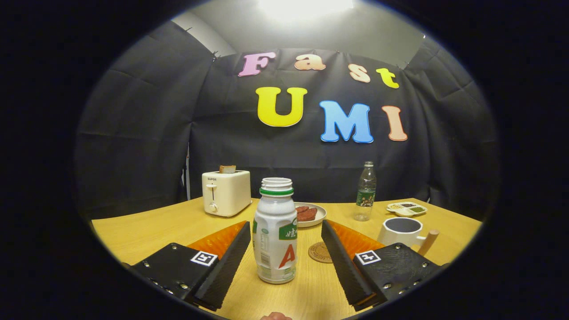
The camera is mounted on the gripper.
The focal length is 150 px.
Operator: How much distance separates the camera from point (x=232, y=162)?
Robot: Somewhere near 737 millimetres.
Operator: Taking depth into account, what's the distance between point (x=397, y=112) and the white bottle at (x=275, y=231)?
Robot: Straight line: 1038 millimetres.
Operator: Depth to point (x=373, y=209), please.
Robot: Roughly 493 millimetres from the viewpoint.
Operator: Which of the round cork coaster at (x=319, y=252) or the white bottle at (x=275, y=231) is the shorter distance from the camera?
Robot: It looks like the white bottle is nearer.
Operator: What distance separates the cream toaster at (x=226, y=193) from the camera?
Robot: It's roughly 376 millimetres from the lens.
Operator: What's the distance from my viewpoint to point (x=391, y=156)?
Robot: 706 millimetres or so.
